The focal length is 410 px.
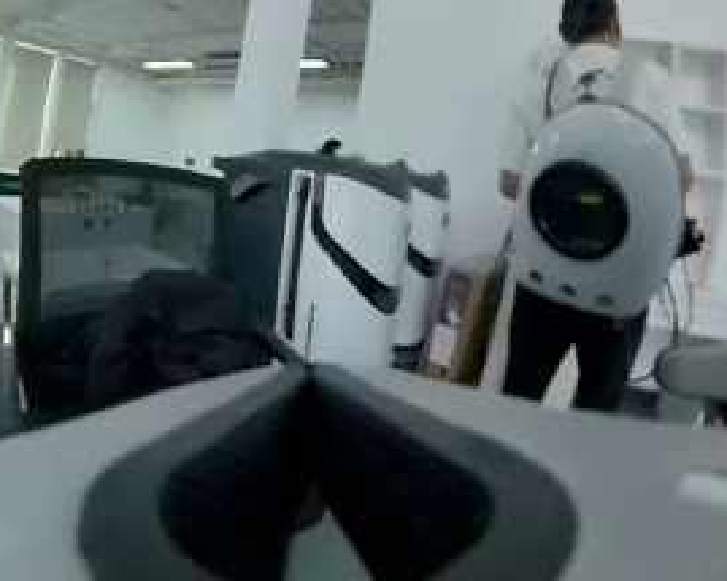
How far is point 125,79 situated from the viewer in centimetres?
465.9

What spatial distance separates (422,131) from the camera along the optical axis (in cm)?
253.9

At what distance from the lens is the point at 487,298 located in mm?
2049

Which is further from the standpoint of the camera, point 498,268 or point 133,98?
point 133,98

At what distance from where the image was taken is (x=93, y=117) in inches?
178.69

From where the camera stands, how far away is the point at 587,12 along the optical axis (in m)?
1.060

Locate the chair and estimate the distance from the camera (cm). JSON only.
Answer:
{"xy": [106, 225], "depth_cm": 80.3}

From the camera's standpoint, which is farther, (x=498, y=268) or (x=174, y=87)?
(x=174, y=87)

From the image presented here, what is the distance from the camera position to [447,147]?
250.6cm

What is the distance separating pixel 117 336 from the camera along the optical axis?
0.626 metres

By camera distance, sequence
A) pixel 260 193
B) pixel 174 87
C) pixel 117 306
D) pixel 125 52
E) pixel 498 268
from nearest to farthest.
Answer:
pixel 117 306 < pixel 260 193 < pixel 498 268 < pixel 125 52 < pixel 174 87

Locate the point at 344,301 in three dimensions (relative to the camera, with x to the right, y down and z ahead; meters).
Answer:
(-0.061, 0.037, 1.383)

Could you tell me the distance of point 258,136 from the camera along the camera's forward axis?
5.919 feet

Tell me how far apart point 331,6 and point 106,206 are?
3.644 m

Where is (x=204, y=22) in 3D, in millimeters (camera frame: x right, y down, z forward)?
(-1909, -3210, 3974)

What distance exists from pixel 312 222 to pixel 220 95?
4866 mm

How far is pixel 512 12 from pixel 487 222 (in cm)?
135.1

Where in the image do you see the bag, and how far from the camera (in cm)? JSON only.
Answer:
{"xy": [160, 325], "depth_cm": 69.1}

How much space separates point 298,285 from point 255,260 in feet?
0.576
